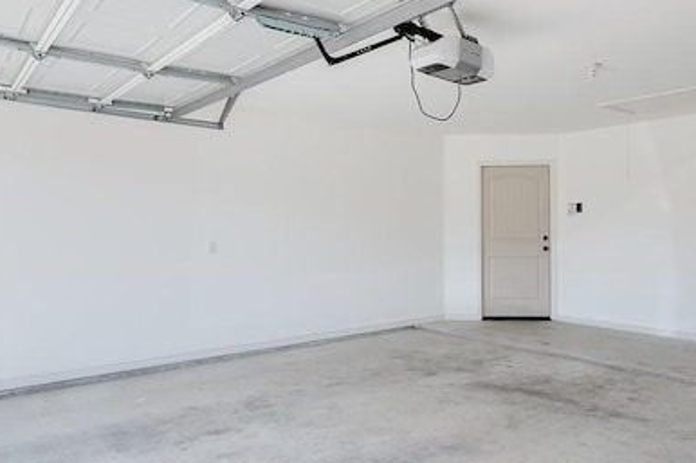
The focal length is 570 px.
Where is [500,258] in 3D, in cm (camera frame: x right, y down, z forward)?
(204, 36, 735)

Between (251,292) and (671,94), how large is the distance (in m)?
4.41

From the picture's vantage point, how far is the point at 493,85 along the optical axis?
15.5ft

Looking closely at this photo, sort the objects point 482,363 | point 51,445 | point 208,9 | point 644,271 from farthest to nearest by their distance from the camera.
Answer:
point 644,271 → point 482,363 → point 51,445 → point 208,9

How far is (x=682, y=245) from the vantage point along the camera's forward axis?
586cm

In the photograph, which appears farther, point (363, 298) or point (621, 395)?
point (363, 298)

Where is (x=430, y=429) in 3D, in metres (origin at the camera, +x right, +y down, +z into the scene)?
(0.52, 1.23, 3.48)

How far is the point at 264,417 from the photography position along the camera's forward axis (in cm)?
384

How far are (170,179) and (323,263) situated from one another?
184 centimetres

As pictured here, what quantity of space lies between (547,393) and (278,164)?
3484 millimetres

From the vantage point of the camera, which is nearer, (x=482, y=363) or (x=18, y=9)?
(x=18, y=9)

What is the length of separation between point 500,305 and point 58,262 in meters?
5.05

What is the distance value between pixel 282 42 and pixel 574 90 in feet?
9.21

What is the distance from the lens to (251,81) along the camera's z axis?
13.4 ft

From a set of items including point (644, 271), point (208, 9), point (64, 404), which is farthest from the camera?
point (644, 271)

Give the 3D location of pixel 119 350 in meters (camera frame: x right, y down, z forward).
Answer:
(-1.95, 1.04, 5.15)

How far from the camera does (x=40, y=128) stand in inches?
190

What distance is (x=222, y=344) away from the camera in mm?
5673

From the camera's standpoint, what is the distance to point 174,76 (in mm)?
3993

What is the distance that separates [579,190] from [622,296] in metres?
1.42

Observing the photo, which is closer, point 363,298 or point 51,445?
point 51,445

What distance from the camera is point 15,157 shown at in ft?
15.5

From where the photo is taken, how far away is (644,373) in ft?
14.9
